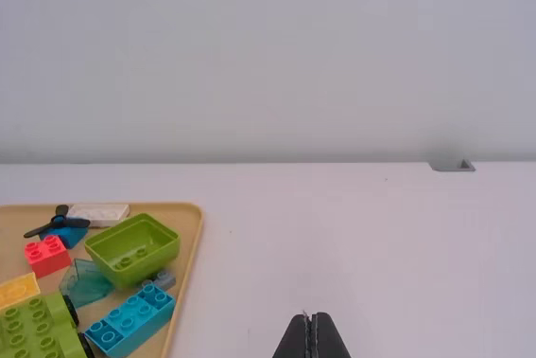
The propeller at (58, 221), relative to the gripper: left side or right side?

left

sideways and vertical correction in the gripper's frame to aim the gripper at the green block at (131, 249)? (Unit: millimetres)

169 millimetres to the left, then 128 millimetres down

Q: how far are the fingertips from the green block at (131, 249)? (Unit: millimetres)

around 313 millimetres

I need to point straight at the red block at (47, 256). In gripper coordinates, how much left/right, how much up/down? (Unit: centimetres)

24.9 centimetres to the left, then 13.0 centimetres down

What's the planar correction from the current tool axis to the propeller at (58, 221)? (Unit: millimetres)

262 millimetres to the left, then 117 millimetres down

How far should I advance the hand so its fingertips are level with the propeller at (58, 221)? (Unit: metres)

around 0.268 metres

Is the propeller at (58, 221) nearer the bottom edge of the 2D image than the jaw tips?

no

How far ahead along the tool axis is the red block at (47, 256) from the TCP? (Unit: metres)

around 0.223 metres

